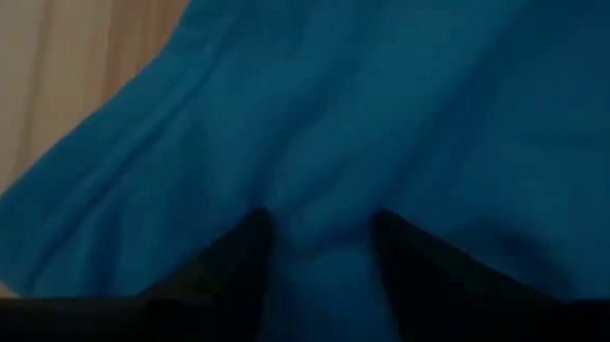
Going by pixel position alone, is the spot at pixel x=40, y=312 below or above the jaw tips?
below

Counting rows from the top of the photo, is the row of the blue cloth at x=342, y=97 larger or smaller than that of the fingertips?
smaller

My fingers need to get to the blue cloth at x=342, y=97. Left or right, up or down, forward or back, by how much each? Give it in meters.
0.003 right, 0.040 up, 0.011 forward

